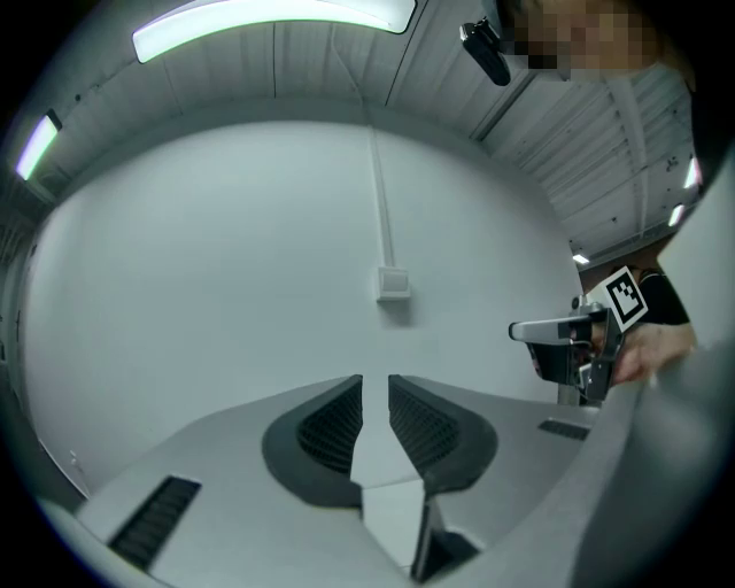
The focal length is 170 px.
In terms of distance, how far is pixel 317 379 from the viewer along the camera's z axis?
1.246ft

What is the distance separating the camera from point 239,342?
0.354m

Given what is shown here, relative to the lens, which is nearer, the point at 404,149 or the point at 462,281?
the point at 462,281

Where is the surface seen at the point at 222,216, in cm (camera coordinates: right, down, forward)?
(-44.8, -23.4, 40.9)

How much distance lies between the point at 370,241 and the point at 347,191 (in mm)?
206

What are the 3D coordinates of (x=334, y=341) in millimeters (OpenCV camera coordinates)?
(-85, 120, 413)

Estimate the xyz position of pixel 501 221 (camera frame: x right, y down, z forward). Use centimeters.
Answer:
(68.1, -37.3, 72.8)

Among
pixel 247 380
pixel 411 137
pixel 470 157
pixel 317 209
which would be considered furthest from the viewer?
pixel 470 157

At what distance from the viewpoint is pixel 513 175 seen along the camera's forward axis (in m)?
1.013

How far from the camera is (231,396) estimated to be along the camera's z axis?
31.6cm

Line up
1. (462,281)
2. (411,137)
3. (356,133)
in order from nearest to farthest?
(462,281) < (356,133) < (411,137)

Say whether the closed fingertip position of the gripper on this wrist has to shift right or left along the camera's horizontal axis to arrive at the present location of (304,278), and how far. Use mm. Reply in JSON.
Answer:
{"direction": "left", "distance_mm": 174}

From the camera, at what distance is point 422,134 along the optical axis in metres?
0.770

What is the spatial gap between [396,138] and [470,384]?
1.108m

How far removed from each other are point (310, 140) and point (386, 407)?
98.5 cm

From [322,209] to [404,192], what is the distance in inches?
12.65

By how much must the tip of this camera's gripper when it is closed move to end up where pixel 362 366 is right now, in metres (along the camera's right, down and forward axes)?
(-0.025, 0.132, 0.303)

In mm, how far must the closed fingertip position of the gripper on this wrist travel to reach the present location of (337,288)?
354

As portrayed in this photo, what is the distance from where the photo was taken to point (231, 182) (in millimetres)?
439

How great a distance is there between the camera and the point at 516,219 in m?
0.786

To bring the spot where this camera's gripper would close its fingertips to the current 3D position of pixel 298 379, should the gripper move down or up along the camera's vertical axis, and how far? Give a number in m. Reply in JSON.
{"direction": "down", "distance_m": 0.152}

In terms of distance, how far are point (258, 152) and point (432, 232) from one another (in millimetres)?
735

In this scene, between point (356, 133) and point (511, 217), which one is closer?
point (356, 133)

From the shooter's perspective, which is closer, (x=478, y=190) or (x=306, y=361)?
(x=306, y=361)

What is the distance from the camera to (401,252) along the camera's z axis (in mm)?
521

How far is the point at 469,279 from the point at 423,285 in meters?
0.200

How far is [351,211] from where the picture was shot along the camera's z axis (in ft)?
1.685
